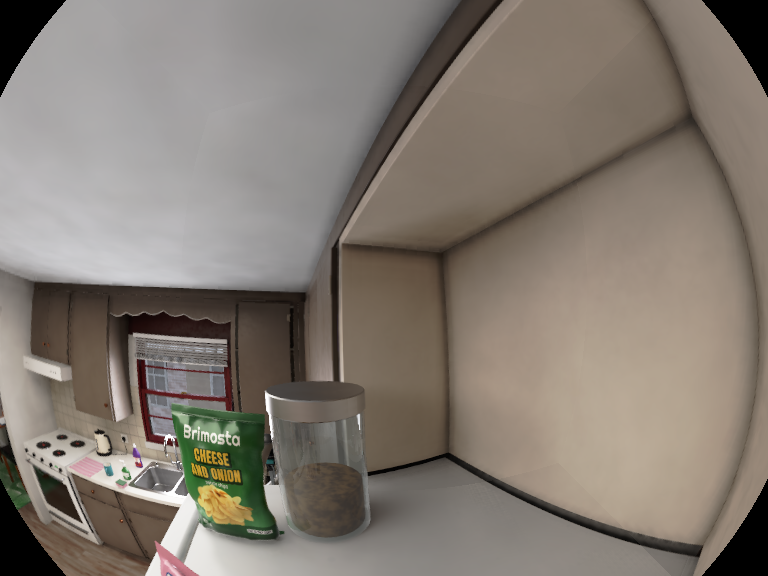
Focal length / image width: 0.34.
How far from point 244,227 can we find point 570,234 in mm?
818

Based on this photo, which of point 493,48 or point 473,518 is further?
point 473,518

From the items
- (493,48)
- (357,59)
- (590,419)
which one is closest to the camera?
(493,48)

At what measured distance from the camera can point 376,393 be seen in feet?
1.932

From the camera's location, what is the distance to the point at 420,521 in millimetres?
349

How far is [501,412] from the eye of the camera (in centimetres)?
47.0

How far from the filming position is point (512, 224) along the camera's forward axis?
1.558 ft

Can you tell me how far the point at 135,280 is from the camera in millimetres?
1172

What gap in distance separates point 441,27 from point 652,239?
1.237ft

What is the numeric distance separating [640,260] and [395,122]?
1.295ft

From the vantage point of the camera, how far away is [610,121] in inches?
7.20

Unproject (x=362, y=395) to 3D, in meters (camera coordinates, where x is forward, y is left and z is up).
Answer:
(0.399, 0.035, -0.177)

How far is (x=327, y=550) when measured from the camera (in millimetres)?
263

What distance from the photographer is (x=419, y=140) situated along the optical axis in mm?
279

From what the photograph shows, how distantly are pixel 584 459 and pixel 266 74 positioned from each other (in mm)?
740

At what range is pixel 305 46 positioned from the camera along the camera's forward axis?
20.1cm

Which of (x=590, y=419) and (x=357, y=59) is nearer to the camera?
(x=357, y=59)

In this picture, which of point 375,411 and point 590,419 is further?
point 375,411

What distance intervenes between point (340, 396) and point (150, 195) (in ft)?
2.122

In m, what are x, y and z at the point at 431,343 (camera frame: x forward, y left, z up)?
(0.666, -0.126, -0.147)

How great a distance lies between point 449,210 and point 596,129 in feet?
1.003

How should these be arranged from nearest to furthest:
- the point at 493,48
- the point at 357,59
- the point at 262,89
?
the point at 493,48
the point at 357,59
the point at 262,89

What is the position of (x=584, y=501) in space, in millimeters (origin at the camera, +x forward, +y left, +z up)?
(232, -339, -361)
